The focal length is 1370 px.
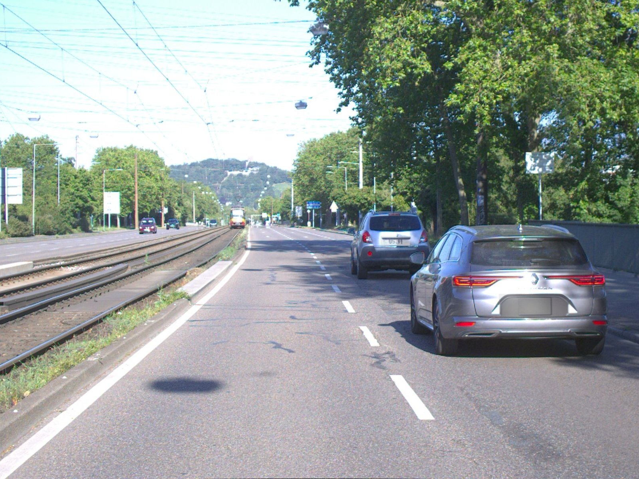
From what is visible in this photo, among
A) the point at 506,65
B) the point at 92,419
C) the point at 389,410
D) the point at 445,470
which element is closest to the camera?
the point at 445,470

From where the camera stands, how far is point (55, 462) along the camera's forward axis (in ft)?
27.9

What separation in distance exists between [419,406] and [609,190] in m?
39.1

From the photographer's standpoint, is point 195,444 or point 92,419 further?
point 92,419

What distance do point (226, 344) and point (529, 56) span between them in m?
29.2

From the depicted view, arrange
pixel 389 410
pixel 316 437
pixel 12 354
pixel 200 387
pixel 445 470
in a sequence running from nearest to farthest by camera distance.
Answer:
pixel 445 470, pixel 316 437, pixel 389 410, pixel 200 387, pixel 12 354

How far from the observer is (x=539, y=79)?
140ft

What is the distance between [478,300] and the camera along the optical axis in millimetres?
13713

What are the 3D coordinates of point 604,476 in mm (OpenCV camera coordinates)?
(1695, 1405, 8178)

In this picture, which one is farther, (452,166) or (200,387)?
(452,166)

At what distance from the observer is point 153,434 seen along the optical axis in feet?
31.4

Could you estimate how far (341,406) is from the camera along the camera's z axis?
11133 millimetres

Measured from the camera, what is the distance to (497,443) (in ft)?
30.8

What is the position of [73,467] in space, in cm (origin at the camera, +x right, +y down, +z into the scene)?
(-149, 137, 828)

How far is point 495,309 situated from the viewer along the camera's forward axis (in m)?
13.7

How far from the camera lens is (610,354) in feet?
47.4

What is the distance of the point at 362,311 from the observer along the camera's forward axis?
22.4 metres

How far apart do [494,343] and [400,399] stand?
241 centimetres

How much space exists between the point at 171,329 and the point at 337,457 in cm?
973

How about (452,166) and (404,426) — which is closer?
(404,426)

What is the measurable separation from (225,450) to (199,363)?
17.3 feet

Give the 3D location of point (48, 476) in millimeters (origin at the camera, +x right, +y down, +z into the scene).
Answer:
(-1584, 1379, 8000)

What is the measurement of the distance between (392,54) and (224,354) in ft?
107
